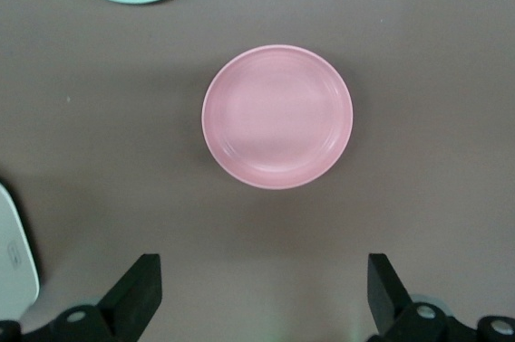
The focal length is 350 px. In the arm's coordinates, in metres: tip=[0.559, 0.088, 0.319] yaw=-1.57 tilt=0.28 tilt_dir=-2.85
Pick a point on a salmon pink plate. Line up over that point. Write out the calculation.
Salmon pink plate: at (276, 117)
Where the gripper would land: (258, 91)
Gap right in the picture ≈ 0.023 m
Gap up in the picture ≈ -0.037 m
Picture right, in the arm's axes = (cos(yaw), sin(yaw)) = (cos(-1.57), sin(-1.57)) = (0.001, -1.000)
Picture up, in the arm's axes = (-sin(yaw), cos(yaw)) = (1.000, 0.001)
Move = gap right · picture right + gap up · picture up = 0.023 · (0.001, -1.000) + (-0.037) · (1.000, 0.001) = (-0.037, -0.023) m
Target = tip + move = (0.559, 0.088) + (-0.037, -0.023) = (0.522, 0.065) m
Distance to move = √((-0.037)² + (-0.023)²) = 0.044 m
Lined up already (within 0.02 m)? 0.044 ≥ 0.02, so no
